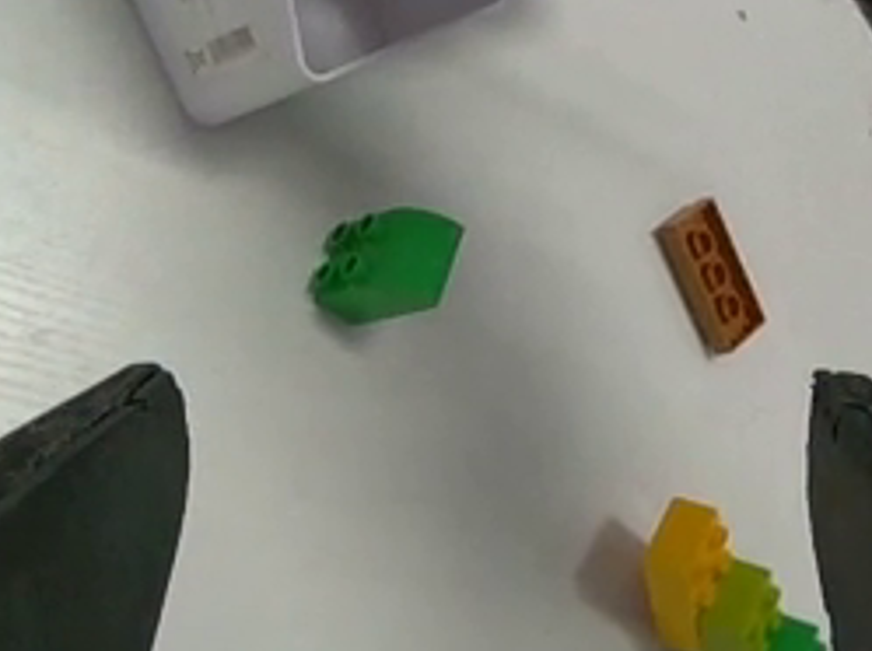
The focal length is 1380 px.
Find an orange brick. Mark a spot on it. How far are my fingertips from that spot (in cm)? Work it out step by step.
Where the fingertips would meet: at (491, 402), depth: about 14.9 cm
Orange brick: at (695, 243), depth: about 60.5 cm
Ahead = object depth - fingertip depth = 60.5 - 14.9 = 45.6 cm
Right of the fingertips: about 7.3 cm
Down from the fingertips: about -1.9 cm
Straight-line distance = sqrt(ahead^2 + right^2 + down^2) = sqrt(45.6^2 + 7.3^2 + (-1.9)^2) = 46.2 cm
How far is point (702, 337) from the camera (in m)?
0.614
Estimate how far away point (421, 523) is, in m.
0.493
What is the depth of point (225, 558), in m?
0.437
